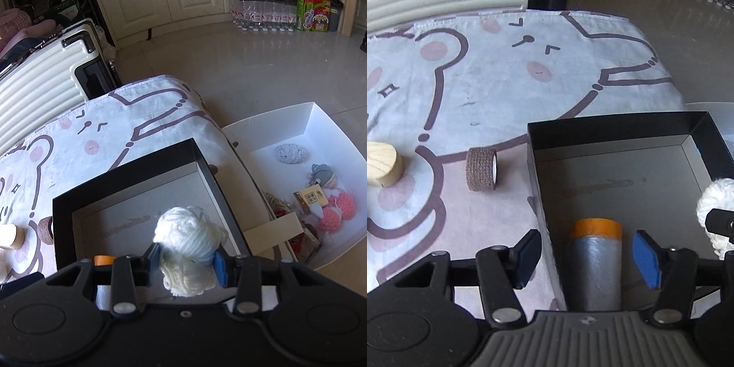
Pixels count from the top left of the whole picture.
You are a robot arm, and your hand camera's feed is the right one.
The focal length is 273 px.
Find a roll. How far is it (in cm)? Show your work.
Pixel: (596, 262)
Edges: (567, 264), (621, 265)
Apparent size = √((621 - 567)² + (265 - 264)²) = 54 px
Actual size ≈ 4.6 cm
Depth = focal length × actual size / apparent size = 273 × 4.6 / 54 = 23.3 cm
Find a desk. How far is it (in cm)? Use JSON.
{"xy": [478, 82], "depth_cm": 31.8}
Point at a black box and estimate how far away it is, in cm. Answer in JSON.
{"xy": [617, 129], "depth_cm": 26.2}
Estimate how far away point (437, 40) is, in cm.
34.3
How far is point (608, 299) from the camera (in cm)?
20.6
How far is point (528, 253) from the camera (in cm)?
10.8
